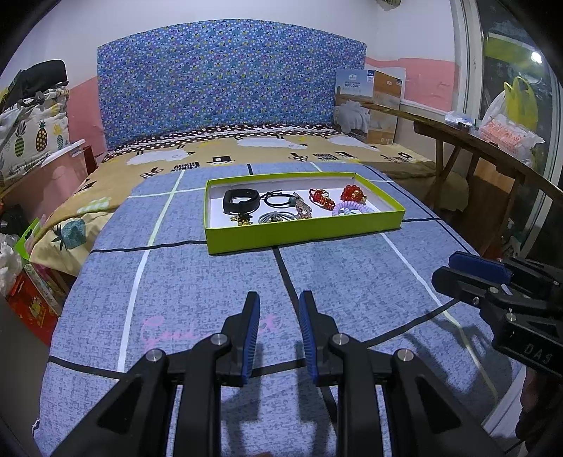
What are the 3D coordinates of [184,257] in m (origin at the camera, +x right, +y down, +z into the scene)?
(-0.105, 0.018, 0.226)

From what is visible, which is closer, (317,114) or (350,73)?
(350,73)

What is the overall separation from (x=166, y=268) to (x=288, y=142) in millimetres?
1006

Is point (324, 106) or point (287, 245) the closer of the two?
point (287, 245)

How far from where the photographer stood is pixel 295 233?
0.243 metres

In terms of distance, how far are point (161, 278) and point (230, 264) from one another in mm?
76

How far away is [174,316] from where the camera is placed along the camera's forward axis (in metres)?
0.166

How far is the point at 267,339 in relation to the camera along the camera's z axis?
0.156 meters

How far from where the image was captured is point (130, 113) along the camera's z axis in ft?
3.186

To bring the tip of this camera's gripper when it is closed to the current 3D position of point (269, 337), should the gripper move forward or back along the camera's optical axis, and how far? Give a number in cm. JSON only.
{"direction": "forward", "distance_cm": 2.7}

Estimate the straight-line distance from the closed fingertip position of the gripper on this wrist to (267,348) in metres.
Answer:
0.050

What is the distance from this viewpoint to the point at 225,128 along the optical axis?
1.246m

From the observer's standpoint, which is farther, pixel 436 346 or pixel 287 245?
pixel 287 245

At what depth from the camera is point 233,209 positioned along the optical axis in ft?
0.961

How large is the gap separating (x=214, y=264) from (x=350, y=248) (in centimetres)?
15.9

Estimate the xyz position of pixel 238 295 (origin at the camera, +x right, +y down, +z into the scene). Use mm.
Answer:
(-37, 49, 192)

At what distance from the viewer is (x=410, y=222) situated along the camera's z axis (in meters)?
0.311

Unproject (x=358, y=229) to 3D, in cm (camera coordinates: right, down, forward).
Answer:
(10.5, -1.6, 26.9)

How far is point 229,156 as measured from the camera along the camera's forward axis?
784mm

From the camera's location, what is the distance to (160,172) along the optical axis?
642 millimetres

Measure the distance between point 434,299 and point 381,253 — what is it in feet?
0.290

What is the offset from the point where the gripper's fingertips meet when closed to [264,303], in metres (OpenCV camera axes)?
(-0.012, 0.020, 0.055)

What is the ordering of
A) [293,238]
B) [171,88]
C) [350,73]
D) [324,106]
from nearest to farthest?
[293,238] → [171,88] → [350,73] → [324,106]

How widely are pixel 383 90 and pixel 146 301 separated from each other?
1517 millimetres

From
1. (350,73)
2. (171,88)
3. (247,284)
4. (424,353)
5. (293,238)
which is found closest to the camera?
(424,353)

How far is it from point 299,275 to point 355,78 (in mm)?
1475

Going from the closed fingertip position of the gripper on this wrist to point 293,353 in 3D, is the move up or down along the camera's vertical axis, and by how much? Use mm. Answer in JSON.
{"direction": "down", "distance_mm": 48}
